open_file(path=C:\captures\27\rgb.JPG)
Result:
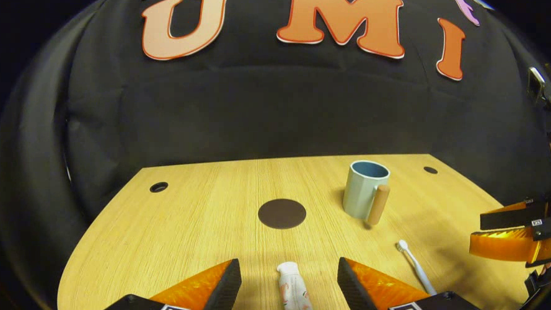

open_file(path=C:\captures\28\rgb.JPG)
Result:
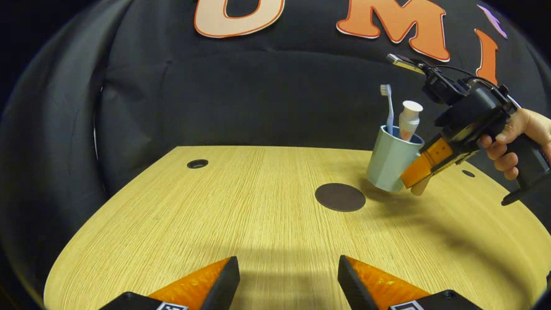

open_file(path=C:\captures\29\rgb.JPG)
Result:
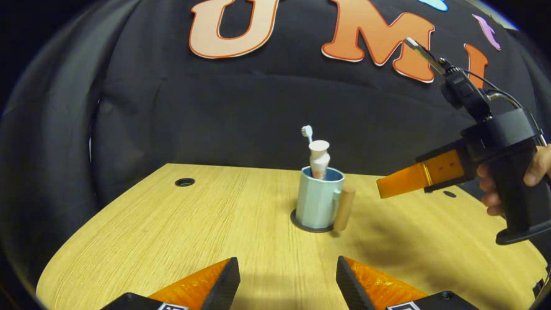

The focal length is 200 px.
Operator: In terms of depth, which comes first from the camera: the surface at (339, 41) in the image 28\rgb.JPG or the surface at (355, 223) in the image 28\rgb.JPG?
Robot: the surface at (355, 223) in the image 28\rgb.JPG
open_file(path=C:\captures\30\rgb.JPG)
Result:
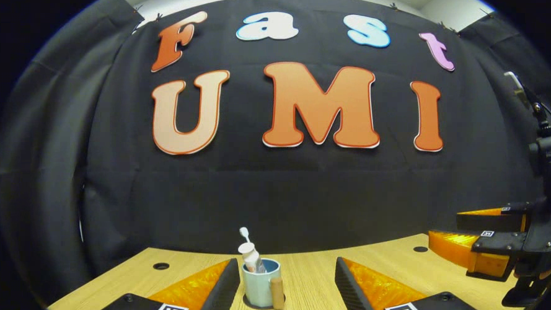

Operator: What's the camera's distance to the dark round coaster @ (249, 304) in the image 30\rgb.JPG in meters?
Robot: 0.333 m
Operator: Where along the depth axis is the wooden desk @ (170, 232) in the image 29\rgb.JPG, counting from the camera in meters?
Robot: 0.313 m
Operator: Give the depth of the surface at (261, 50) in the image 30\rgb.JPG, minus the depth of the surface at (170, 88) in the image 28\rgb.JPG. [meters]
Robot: 0.133 m
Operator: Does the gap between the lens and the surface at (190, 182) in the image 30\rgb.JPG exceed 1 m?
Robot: no
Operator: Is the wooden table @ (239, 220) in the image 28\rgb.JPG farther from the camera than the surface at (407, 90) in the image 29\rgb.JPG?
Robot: no
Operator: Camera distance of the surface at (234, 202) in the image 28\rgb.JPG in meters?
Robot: 0.347 m
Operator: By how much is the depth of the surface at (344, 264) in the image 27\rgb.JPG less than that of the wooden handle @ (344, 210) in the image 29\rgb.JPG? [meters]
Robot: 0.192 m
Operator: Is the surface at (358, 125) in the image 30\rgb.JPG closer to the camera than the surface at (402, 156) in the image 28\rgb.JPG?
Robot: no
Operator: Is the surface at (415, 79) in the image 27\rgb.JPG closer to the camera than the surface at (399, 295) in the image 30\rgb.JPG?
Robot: no
